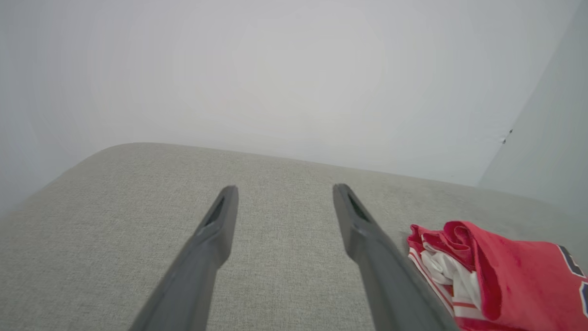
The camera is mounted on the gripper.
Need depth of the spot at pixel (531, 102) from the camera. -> 671 millimeters
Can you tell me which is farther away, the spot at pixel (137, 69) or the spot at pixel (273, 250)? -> the spot at pixel (137, 69)
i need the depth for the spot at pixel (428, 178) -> 752 millimeters
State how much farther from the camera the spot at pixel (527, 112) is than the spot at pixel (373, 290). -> 618 millimeters
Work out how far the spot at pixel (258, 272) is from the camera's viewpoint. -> 236 millimeters
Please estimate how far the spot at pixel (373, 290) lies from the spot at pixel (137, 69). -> 666 millimeters
